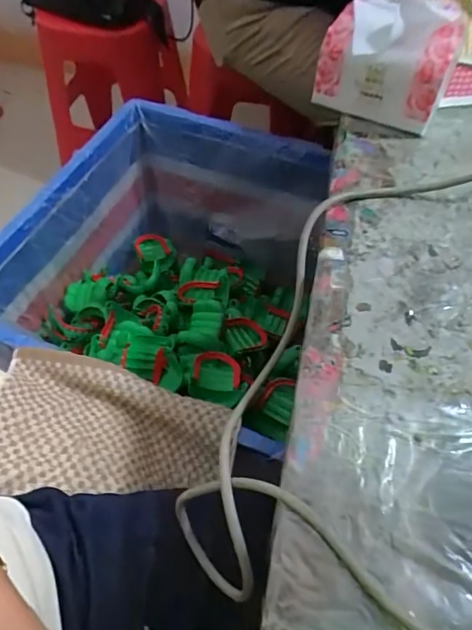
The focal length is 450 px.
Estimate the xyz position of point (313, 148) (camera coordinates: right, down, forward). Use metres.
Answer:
(0.143, -0.307, 0.839)

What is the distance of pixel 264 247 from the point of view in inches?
38.89

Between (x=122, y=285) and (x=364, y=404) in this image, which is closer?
(x=364, y=404)

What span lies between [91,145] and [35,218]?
0.572ft

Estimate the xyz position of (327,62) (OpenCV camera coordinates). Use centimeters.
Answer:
(9.1, -24.9, 45.2)

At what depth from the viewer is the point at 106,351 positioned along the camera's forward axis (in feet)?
2.508

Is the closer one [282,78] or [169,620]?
[169,620]

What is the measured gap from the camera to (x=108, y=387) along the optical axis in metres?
0.619

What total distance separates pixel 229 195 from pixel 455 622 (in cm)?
90.1

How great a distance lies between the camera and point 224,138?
89.0 centimetres

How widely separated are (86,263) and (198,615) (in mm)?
760

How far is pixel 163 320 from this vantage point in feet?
2.680

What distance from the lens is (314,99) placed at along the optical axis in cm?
49.6

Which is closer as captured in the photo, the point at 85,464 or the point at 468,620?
the point at 468,620

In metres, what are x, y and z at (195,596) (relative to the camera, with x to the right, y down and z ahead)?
(-0.034, 0.234, 0.373)

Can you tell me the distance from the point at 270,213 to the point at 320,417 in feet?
2.388

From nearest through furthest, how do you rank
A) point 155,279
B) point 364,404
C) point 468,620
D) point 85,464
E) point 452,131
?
point 468,620, point 364,404, point 452,131, point 85,464, point 155,279

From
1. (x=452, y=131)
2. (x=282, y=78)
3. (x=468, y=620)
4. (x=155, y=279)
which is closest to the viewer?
(x=468, y=620)

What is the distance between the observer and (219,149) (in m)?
0.923

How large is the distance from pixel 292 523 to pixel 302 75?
2.345ft

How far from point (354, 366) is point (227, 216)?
30.73 inches

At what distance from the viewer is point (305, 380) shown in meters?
0.336

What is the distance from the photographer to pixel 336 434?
1.016 feet
